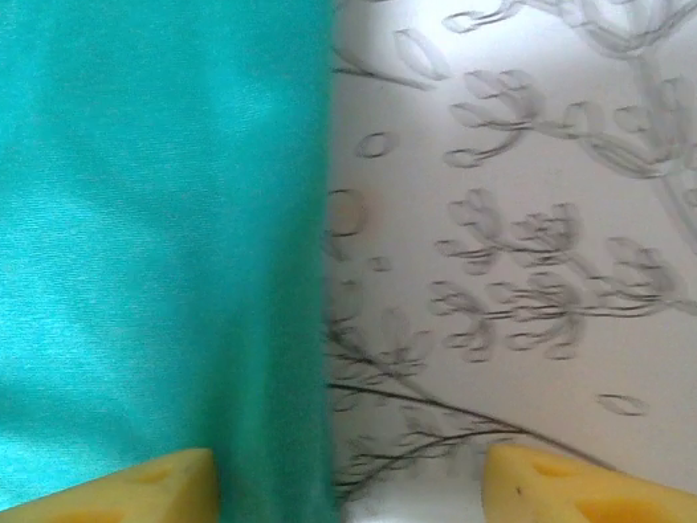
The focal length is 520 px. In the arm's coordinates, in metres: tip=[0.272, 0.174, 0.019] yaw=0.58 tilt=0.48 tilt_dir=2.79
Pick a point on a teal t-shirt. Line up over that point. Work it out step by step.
Teal t-shirt: at (121, 111)
Spot straight below the gripper: (362, 453)
Offset right in the picture ≈ -0.046 m
Offset up in the picture ≈ 0.067 m
Picture right, in the arm's axes = (cos(yaw), sin(yaw)) = (cos(0.58), sin(0.58)) = (0.836, 0.548)
Picture up, in the arm's axes = (-sin(yaw), cos(yaw)) = (-0.548, 0.836)
Move = offset right · picture right + offset up · picture up = -0.046 · (0.836, 0.548) + 0.067 · (-0.548, 0.836) = (-0.075, 0.031) m
Goal = tip + move = (0.272, 0.174) + (-0.075, 0.031) = (0.197, 0.205) m
Distance to move = √((-0.075)² + 0.031²) = 0.081 m
Lined up to begin with (within 0.02 m)? 0.081 ≥ 0.02, so no
